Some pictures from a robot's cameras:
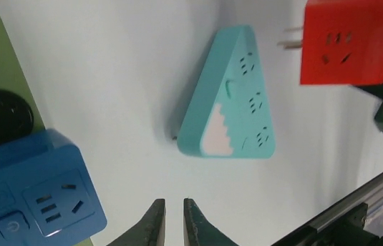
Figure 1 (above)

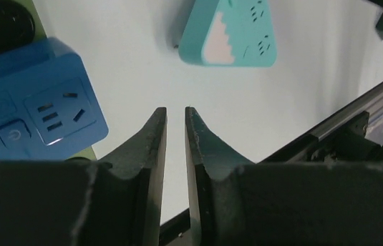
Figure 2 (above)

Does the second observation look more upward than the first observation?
no
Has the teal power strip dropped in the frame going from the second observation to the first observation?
yes
